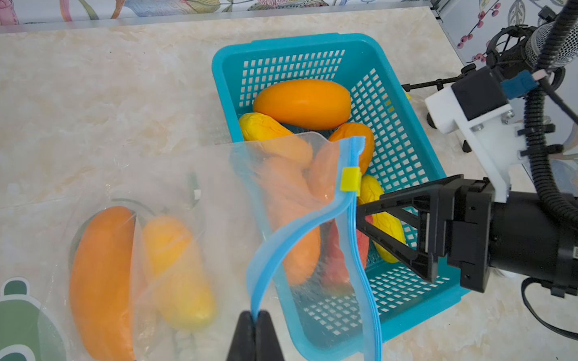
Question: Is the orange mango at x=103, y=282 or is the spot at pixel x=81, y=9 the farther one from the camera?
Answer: the spot at pixel x=81, y=9

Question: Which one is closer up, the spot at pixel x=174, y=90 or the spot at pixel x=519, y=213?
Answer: the spot at pixel x=519, y=213

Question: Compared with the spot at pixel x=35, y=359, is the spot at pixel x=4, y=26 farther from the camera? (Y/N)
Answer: Y

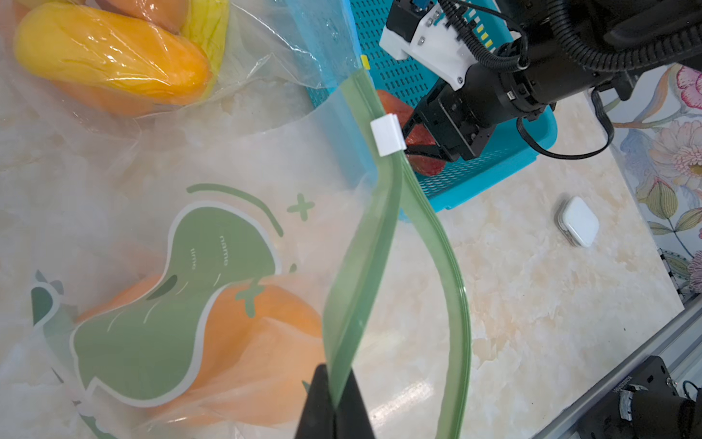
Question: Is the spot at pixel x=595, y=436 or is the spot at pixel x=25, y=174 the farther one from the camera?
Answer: the spot at pixel x=595, y=436

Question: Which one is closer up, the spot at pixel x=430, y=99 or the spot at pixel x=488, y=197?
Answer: the spot at pixel x=430, y=99

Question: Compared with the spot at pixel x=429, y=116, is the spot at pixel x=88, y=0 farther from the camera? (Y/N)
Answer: N

